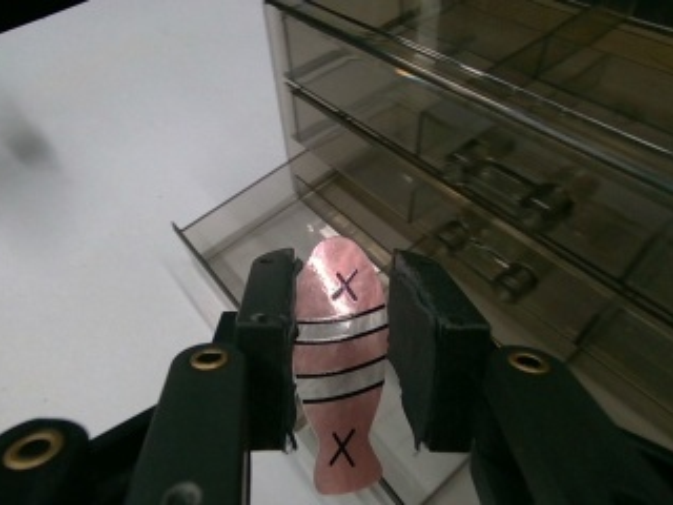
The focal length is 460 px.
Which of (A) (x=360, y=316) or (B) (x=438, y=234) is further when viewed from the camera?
(B) (x=438, y=234)

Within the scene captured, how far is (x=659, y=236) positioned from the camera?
11.0 cm

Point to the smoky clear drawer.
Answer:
(272, 236)

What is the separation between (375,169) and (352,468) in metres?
0.118

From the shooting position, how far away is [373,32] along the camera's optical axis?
15.5 centimetres

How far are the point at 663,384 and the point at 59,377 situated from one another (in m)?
0.223

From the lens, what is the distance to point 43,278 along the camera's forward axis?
23.0cm

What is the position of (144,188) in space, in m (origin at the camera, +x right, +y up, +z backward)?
(-0.117, 0.039, -0.269)

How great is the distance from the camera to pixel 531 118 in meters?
0.120

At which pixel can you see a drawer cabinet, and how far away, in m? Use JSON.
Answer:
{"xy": [524, 158], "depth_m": 0.126}

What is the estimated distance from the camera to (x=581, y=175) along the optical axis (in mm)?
117

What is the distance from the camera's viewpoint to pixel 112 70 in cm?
36.6

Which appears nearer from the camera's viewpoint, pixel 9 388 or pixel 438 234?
pixel 438 234

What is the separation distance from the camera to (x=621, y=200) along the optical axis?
0.113 m

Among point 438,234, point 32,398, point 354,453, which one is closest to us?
point 354,453

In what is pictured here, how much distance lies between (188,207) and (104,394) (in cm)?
11.2

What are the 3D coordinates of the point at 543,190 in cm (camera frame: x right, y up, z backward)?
(5.3, 1.6, -12.3)

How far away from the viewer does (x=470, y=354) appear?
0.073 m

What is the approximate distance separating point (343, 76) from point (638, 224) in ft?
0.343
